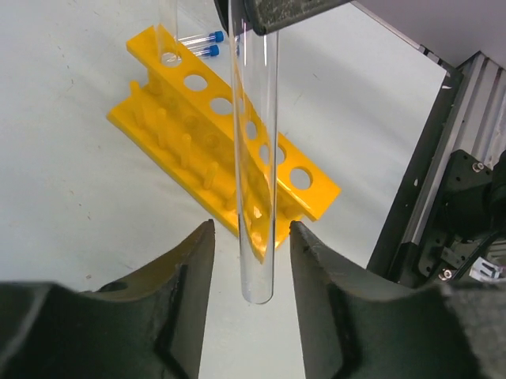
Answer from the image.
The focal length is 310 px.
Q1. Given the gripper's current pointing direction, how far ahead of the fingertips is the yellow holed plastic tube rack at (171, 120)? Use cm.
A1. The yellow holed plastic tube rack: 19cm.

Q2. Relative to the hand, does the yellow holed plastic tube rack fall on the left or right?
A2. Left!

